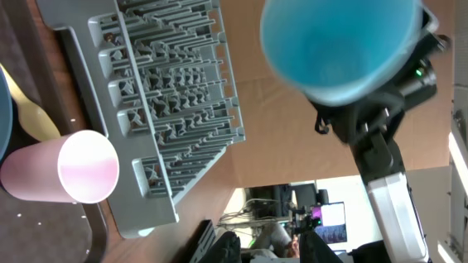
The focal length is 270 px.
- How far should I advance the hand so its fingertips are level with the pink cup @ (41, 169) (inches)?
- Around 5.7 inches.
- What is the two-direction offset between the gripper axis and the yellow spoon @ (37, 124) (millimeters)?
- 261 millimeters to the left, then 36 millimeters down.
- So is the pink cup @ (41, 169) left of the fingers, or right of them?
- Left.
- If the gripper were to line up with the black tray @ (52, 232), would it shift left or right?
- Left.
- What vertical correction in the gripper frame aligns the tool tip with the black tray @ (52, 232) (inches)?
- 6.1 inches down.
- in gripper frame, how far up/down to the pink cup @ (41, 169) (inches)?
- 2.1 inches down.
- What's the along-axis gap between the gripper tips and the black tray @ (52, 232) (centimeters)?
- Around 16.6 centimeters.
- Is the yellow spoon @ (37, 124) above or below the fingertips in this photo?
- Above.
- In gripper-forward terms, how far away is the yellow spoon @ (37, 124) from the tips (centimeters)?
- Around 21.3 centimeters.
